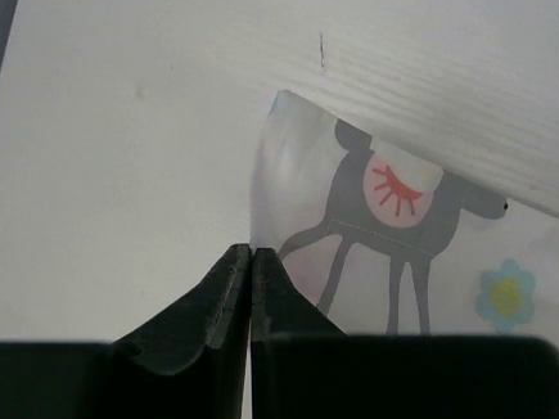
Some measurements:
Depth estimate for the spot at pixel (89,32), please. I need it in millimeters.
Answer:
Looks like 287 millimeters.
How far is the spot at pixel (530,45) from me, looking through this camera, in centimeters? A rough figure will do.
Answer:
Depth: 23 centimeters.
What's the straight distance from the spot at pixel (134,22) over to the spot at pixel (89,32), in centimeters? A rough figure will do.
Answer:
roughly 3 centimeters
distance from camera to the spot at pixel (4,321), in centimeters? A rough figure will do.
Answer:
I'd say 34 centimeters.
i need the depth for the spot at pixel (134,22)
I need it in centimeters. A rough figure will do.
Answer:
The camera is 28 centimeters from the spot at pixel (134,22).
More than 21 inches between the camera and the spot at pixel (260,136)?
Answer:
No
